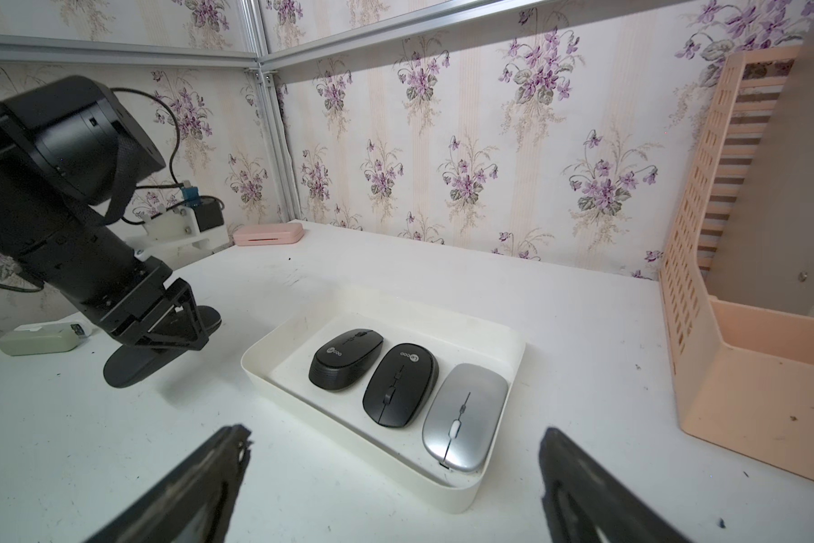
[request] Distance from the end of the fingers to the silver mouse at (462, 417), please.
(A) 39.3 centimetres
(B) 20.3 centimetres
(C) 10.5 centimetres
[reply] (B)
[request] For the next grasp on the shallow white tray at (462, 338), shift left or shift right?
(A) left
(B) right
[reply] (B)
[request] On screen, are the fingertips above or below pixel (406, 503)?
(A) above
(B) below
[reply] (A)
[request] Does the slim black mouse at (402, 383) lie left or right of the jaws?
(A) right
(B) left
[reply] (A)
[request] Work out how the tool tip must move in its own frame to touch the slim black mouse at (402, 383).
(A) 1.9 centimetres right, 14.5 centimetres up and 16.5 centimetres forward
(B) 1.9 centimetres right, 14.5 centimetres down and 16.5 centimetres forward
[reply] (B)
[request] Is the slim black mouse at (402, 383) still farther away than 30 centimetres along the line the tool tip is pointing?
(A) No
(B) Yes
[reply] (A)
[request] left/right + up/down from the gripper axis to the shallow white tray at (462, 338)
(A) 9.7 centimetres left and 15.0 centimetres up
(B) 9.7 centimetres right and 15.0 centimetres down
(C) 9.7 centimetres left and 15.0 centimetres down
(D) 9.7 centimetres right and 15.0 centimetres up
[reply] (B)
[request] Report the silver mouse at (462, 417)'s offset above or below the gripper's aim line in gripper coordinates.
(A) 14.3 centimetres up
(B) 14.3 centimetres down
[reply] (B)
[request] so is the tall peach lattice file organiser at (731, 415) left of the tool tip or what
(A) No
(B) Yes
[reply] (A)
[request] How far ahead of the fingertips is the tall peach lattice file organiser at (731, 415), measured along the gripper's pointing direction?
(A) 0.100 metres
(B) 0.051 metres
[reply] (A)
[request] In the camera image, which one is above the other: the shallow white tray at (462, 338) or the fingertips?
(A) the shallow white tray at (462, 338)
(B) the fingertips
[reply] (A)
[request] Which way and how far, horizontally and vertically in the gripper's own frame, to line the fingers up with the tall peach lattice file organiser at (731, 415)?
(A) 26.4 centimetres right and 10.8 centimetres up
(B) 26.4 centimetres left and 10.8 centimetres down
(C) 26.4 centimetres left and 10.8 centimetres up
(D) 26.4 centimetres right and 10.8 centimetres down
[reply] (D)
